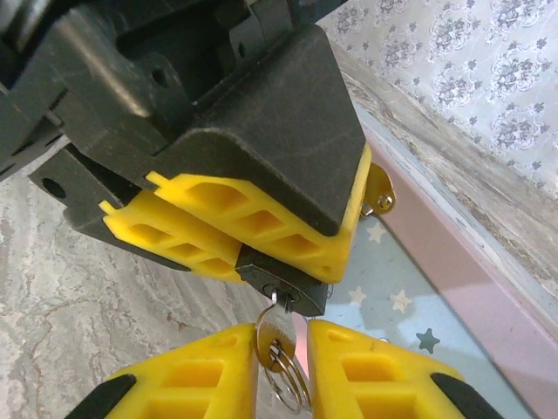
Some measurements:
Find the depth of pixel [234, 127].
52 millimeters
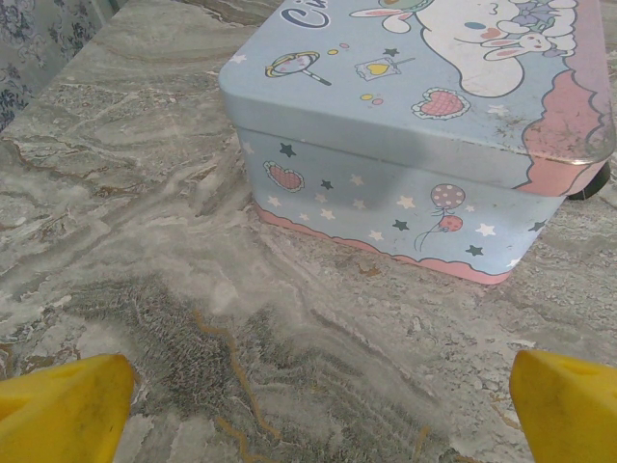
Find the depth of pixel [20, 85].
316 millimeters
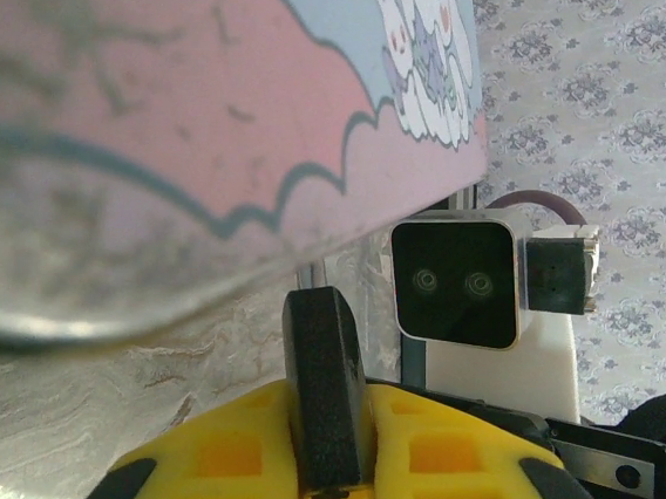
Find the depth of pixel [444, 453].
71 millimeters
